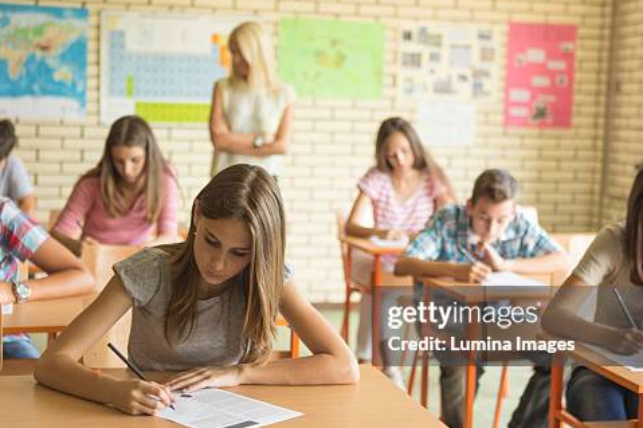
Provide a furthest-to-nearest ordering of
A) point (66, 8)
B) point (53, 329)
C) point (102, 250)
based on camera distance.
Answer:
1. point (66, 8)
2. point (102, 250)
3. point (53, 329)

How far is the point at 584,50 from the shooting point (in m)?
8.22

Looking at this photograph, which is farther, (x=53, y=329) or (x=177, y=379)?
(x=53, y=329)

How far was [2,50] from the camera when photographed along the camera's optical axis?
7074 millimetres

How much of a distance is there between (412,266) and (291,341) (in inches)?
47.3

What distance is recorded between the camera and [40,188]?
7.28 m

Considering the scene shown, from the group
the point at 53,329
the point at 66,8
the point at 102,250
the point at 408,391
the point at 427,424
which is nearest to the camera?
the point at 427,424

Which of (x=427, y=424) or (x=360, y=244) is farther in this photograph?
(x=360, y=244)

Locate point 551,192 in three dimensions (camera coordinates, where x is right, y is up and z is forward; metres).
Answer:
(1.81, 0.17, 8.31)

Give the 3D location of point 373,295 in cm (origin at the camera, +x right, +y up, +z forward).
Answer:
(27, -42, 533)

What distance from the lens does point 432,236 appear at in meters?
4.53

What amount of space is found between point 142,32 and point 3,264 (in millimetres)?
3907

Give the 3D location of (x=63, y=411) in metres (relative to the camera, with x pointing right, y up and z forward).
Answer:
(-0.55, -0.42, 2.23)

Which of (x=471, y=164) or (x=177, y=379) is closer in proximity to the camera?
(x=177, y=379)

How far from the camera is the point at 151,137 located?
4.92 meters

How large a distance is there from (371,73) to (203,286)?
5.33 metres

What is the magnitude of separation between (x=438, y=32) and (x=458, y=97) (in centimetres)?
51

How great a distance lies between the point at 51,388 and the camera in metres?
2.39

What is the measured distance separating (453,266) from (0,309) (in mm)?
2042

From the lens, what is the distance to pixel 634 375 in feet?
9.06

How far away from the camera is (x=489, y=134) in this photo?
8.08 meters

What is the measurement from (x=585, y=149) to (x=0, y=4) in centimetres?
454

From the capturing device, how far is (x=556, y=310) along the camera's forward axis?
11.0 feet
